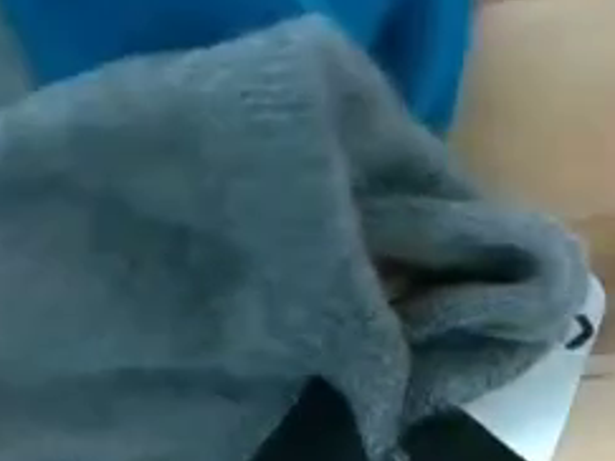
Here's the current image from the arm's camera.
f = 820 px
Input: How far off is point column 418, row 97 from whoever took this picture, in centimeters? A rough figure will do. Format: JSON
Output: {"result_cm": 9}
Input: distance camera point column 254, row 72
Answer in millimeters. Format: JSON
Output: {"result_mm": 92}
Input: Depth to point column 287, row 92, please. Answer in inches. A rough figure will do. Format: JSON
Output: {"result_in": 4}
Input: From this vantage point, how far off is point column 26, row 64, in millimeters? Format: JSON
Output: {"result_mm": 101}
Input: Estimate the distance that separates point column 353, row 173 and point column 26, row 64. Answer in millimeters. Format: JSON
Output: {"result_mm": 42}
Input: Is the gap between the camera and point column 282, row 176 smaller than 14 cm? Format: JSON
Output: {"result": true}
